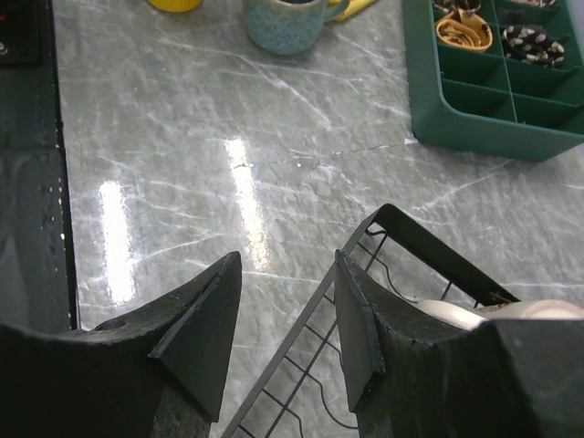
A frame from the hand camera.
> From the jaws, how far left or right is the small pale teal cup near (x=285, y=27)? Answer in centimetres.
1.5 cm left
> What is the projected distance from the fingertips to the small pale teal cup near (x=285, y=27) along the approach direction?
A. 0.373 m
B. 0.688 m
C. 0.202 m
A.
